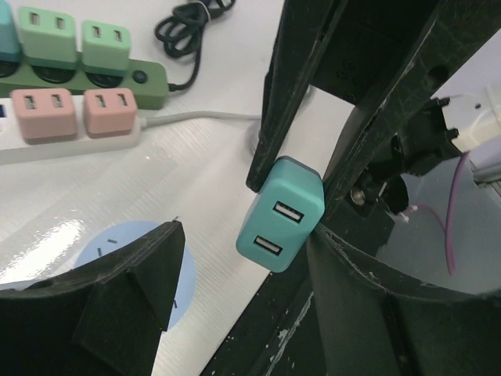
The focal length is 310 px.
Suppose the white power strip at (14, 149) stays put and the brownish-pink USB plug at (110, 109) gets nudged toward it. Seen from the camera, does the brownish-pink USB plug slide left or right?
=> Left
Is there more horizontal room between the white power strip and the left edge of the photo than between it and the right edge?
=> No
